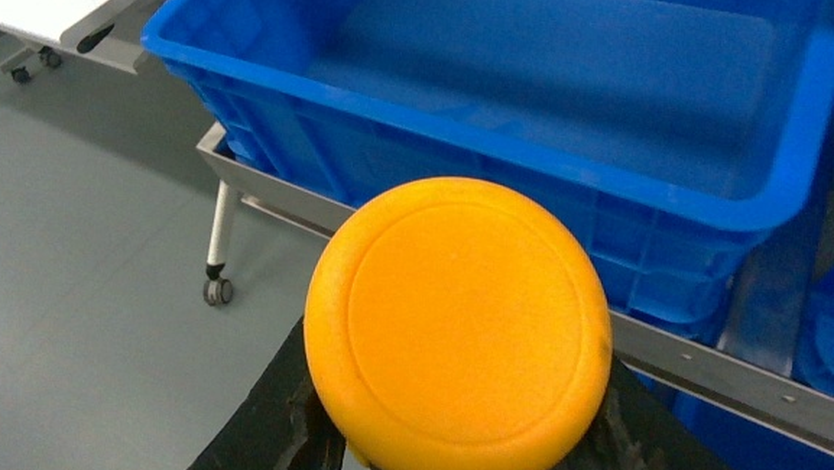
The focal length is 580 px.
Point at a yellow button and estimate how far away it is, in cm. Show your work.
Position in the image: (458, 331)
Opposite edges: (304, 335), (612, 335)
Size in pixels = 612 − 304 = 308 px
Real size ≈ 3.9 cm
Distance = focal length × real size / size in pixels = 580 × 3.9 / 308 = 7.3 cm
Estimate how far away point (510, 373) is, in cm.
6.7
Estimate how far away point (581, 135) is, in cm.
47.8
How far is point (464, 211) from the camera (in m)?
0.076
